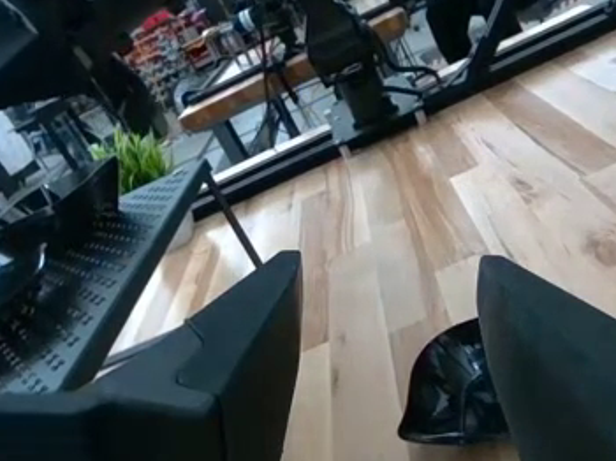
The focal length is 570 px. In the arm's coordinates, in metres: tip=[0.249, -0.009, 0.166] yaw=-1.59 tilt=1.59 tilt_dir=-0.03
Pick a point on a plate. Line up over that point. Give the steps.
Plate: pixel (456, 387)
Where the gripper would land: below the picture
Gap right in the picture: about -0.020 m
Gap up in the picture: about 0.153 m
Picture right, in the arm's axes = (cos(yaw), sin(yaw)) = (cos(-1.59), sin(-1.59)) = (-0.019, -1.000)
Picture up, in the arm's axes = (-sin(yaw), cos(yaw)) = (1.000, -0.019)
Move = gap right * picture right + gap up * picture up = -0.020 * (-0.019, -1.000) + 0.153 * (1.000, -0.019) = (0.153, 0.017) m
New position = tip + move = (0.249, -0.009) + (0.153, 0.017) = (0.402, 0.008) m
Distance to move = sqrt(0.153^2 + 0.017^2) = 0.154 m
Lined up to begin with (within 0.02 m)? 0.154 >= 0.02, so no
